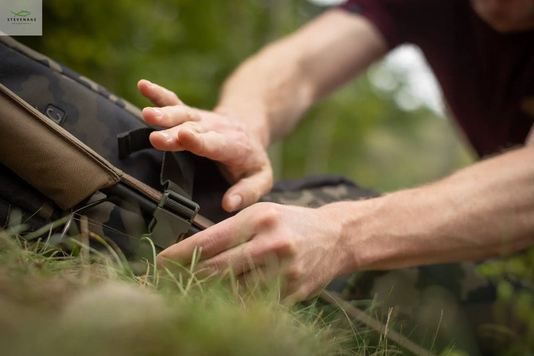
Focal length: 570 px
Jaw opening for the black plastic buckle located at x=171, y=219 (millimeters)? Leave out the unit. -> 33
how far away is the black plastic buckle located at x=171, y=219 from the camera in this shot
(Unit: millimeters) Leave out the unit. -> 484
